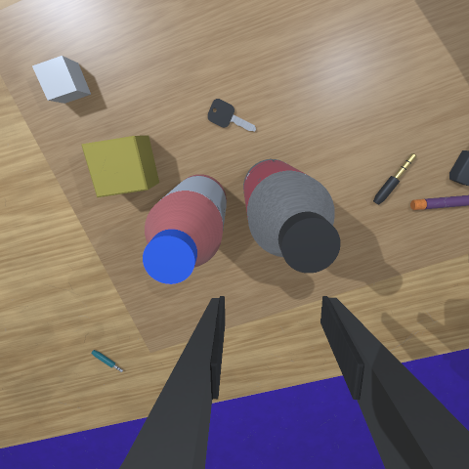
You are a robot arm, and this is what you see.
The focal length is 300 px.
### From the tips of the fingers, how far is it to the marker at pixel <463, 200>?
33cm

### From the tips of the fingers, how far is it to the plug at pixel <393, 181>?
28cm

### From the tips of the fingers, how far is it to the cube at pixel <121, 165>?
23cm

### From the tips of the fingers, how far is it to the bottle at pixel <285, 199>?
9cm

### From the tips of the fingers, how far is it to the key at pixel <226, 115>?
25cm

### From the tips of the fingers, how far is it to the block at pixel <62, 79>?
29cm

